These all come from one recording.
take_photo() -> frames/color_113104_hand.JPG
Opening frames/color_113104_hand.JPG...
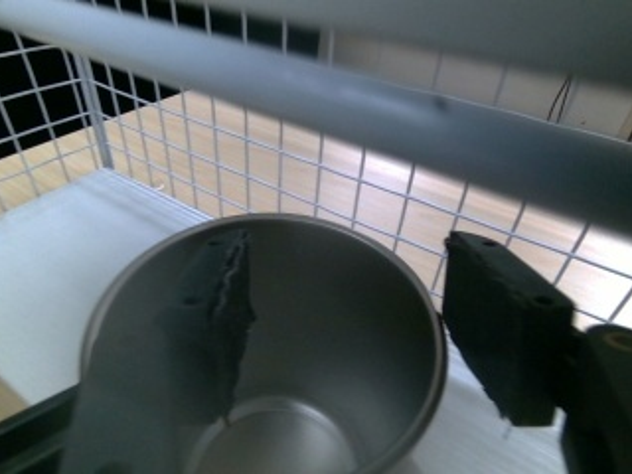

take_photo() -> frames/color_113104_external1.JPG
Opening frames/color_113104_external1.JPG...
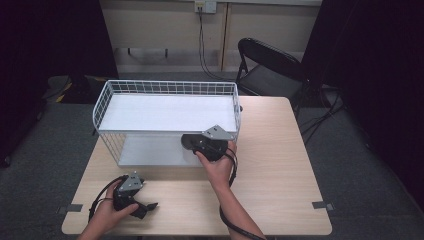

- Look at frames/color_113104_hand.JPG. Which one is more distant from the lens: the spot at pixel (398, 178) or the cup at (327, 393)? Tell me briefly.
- Looks like the spot at pixel (398, 178).
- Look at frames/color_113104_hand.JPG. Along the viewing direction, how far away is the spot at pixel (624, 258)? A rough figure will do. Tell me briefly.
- Around 12 inches.
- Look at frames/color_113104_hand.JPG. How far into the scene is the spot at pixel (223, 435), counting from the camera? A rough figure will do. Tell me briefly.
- About 7 inches from the camera.
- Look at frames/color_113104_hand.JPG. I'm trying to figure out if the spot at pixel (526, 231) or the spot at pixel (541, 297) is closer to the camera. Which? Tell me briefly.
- the spot at pixel (541, 297)
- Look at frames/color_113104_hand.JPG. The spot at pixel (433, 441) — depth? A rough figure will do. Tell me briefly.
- It's roughly 7 inches from the lens.
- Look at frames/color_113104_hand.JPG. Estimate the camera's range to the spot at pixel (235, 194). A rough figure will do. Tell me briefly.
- 14 inches or so.
